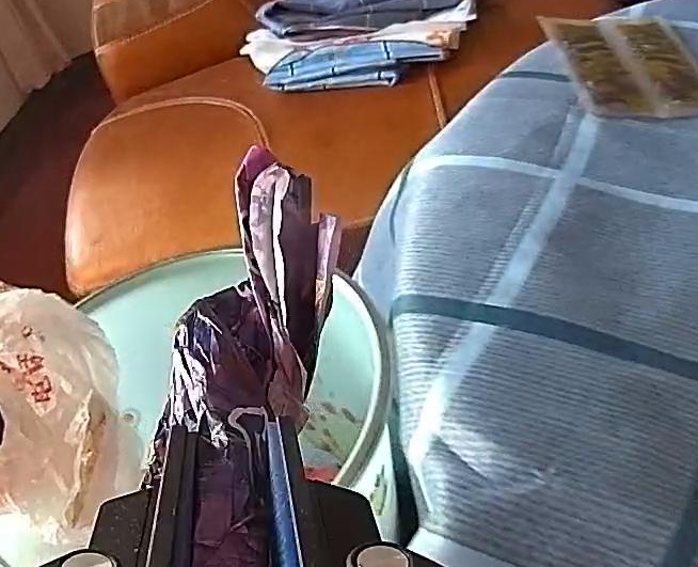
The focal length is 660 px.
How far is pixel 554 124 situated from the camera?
35.2cm

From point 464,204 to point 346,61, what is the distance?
695mm

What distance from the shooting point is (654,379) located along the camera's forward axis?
0.22 meters

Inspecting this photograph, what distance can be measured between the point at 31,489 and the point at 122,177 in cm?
89.0

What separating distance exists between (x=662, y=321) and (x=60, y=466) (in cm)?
22.3

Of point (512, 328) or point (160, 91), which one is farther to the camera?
point (160, 91)

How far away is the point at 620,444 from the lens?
0.20 metres

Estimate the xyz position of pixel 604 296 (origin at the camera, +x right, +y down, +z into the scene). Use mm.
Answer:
(107, 5, 260)

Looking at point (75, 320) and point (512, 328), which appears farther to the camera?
point (512, 328)

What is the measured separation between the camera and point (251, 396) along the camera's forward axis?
125 mm

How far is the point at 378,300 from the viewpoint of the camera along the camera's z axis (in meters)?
0.33

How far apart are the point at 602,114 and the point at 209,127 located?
76.0cm

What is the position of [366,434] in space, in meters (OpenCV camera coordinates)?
(0.008, 0.057, 0.248)

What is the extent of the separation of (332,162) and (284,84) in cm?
17.9

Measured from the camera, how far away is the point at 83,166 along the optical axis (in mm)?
1042

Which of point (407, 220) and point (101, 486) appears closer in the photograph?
point (101, 486)

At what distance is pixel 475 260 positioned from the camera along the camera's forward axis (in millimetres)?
290

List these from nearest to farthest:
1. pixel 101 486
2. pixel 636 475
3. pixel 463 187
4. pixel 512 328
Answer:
pixel 101 486 → pixel 636 475 → pixel 512 328 → pixel 463 187

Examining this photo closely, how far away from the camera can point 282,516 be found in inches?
3.52

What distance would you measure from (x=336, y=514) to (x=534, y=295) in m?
0.19

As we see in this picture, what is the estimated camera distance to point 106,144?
105.8 cm

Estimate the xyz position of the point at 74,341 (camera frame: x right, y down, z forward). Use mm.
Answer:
(-80, 17, 180)

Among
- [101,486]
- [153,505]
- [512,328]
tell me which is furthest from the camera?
[512,328]
